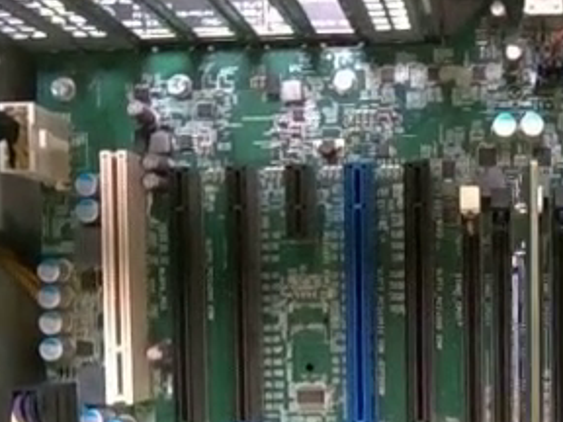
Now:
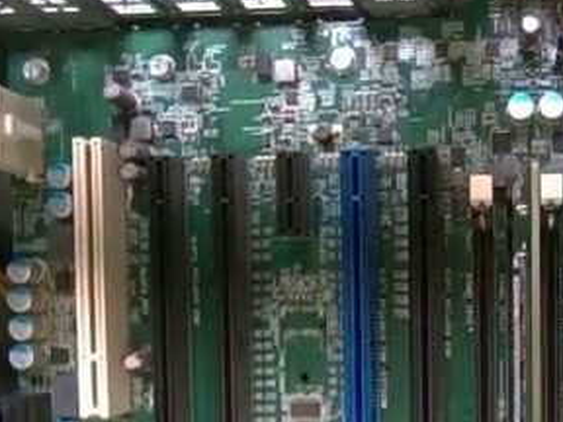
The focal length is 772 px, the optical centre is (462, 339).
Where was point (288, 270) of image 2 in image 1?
[295, 270]
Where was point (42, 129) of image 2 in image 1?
[69, 142]
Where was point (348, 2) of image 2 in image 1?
[350, 30]
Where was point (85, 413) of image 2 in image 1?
[110, 399]
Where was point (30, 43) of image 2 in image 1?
[57, 64]
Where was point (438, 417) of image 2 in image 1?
[431, 402]
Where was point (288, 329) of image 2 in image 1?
[295, 323]
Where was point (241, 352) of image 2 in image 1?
[253, 345]
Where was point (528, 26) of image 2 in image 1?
[511, 53]
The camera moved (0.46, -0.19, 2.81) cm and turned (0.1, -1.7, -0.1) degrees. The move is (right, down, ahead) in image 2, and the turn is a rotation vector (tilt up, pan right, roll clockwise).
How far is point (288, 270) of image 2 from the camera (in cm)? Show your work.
Same point in image 1: (295, 270)
Lens distortion: small
Corrected for the turn = (295, 270) rotated by (-0.1, 1.7, 0.1) degrees = (319, 271)
Disparity in x = 319 - 288 = 31 px
Pixels from centre = 319 - 462 = -143 px
Depth = (focal length × move right - pixels from centre × move ahead) / disparity = (772 × 0.46 - (-143) × 2.81) / 31 = (355.12 - (-401.83)) / 31 = 756.95 / 31 = 24.4 cm
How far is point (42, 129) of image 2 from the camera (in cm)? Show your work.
Same point in image 1: (69, 142)
Lens distortion: small
Corrected for the turn = (69, 142) rotated by (-0.1, 1.7, 0.1) degrees = (98, 146)
Disparity in x = 98 - 42 = 56 px
Pixels from centre = 98 - 462 = -364 px
Depth = (focal length × move right - pixels from centre × move ahead) / disparity = (772 × 0.46 - (-364) × 2.81) / 56 = (355.12 - (-1022.84)) / 56 = 1377.96 / 56 = 24.6 cm
